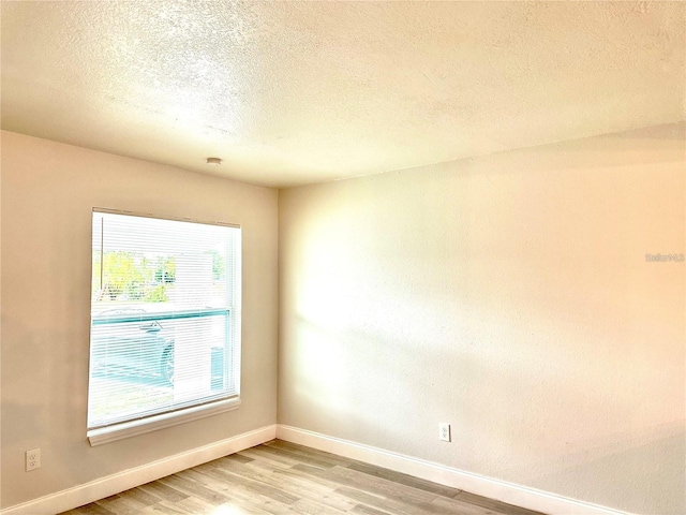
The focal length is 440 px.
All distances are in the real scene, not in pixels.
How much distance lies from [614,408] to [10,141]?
405 cm

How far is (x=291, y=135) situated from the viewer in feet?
9.13

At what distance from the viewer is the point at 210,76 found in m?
1.97

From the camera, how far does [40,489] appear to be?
8.95 feet

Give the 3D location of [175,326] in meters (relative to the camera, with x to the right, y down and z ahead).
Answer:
(-1.37, 0.56, 3.55)

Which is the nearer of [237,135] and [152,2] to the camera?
[152,2]

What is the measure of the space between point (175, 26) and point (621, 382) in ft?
9.78

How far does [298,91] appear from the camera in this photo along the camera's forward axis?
7.02 feet

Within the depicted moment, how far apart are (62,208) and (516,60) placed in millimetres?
2868

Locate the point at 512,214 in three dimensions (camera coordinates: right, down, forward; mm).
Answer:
(1190, -304, 3049)

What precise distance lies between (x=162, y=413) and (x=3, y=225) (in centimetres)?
173

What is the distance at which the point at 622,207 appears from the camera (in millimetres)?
2664

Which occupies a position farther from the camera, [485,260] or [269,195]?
[269,195]

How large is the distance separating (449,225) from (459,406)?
1343 millimetres

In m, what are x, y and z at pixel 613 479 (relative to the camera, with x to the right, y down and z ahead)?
(1.62, 1.33, 2.61)

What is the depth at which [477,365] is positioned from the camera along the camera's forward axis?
3.15 meters

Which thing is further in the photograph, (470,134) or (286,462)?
(286,462)

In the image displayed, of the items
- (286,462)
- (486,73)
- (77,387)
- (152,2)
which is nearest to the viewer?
(152,2)

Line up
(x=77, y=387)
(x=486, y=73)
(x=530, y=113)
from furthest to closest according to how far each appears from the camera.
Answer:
(x=77, y=387)
(x=530, y=113)
(x=486, y=73)

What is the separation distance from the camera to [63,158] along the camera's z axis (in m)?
2.93

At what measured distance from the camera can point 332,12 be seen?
1.52 meters

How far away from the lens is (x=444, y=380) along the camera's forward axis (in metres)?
3.29

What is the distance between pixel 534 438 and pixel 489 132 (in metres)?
2.02
